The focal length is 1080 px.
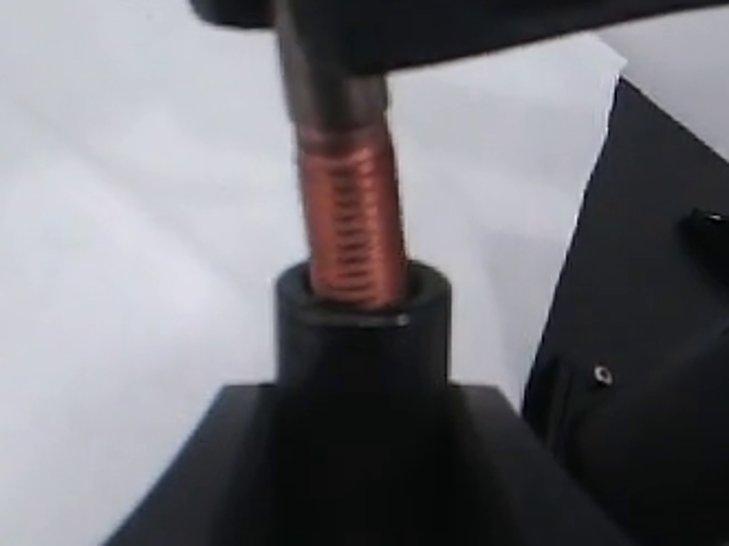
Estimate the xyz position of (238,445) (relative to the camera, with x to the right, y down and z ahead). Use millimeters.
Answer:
(-11, 16, 101)

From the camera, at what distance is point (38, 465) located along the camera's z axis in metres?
0.296

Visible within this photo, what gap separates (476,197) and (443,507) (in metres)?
0.376

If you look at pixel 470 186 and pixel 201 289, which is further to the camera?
pixel 470 186

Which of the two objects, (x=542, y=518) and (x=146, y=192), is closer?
(x=542, y=518)

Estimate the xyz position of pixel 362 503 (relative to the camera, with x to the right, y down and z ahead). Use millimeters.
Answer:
(0, 23, 110)

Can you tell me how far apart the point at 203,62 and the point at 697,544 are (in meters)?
0.253

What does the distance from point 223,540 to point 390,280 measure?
3.2cm

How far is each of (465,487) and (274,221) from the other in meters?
0.305

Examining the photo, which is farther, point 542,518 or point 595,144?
point 595,144

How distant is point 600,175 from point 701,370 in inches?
7.77

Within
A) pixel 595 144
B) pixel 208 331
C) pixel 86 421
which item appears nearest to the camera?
pixel 86 421

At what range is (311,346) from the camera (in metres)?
0.106

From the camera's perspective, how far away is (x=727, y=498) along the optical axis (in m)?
0.370

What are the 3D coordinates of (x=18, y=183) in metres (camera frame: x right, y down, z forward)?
(-0.110, -0.028, 0.344)

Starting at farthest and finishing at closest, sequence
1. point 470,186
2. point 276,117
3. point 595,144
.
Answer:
point 595,144 > point 470,186 > point 276,117

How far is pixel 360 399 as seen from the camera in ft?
0.349

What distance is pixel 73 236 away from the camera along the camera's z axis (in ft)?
1.128

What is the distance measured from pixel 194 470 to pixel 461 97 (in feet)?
1.442

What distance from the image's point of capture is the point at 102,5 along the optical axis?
0.412m

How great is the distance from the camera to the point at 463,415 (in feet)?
0.354

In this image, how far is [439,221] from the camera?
17.95 inches

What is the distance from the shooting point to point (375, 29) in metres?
0.092
